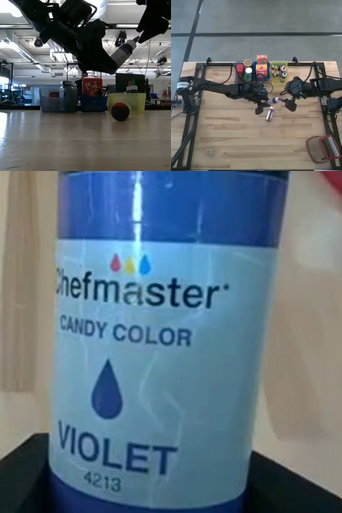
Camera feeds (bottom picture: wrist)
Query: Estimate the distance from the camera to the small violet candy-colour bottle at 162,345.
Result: The camera sees the small violet candy-colour bottle at 162,345 at a depth of 7.4 centimetres.
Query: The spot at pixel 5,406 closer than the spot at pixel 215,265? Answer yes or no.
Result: No.
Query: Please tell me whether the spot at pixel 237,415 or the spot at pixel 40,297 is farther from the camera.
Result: Between the spot at pixel 237,415 and the spot at pixel 40,297, the object deeper in the scene is the spot at pixel 40,297.
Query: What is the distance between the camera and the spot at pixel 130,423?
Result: From the viewpoint of this photo, the spot at pixel 130,423 is 7.6 centimetres away.
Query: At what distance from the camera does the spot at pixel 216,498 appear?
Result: Along the camera's viewing axis, the spot at pixel 216,498 is 8.1 centimetres out.
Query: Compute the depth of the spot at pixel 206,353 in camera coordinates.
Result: The distance between the lens and the spot at pixel 206,353 is 7.6 centimetres.
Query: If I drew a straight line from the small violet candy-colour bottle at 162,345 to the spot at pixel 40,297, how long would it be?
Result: distance from the small violet candy-colour bottle at 162,345 to the spot at pixel 40,297 is roughly 21.0 centimetres
